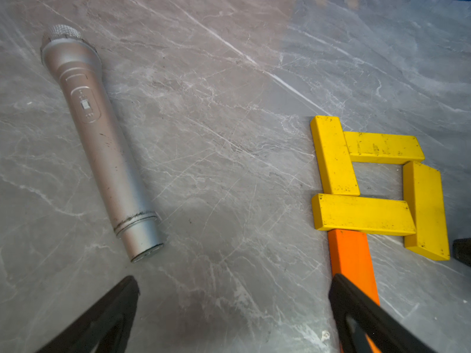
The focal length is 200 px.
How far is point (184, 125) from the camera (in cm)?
22.0
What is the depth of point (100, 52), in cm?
25.2
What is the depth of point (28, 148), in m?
0.189
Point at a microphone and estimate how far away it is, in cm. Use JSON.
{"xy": [69, 56], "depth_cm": 18.5}
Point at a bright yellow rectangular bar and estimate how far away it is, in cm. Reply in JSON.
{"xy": [428, 243], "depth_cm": 17.9}
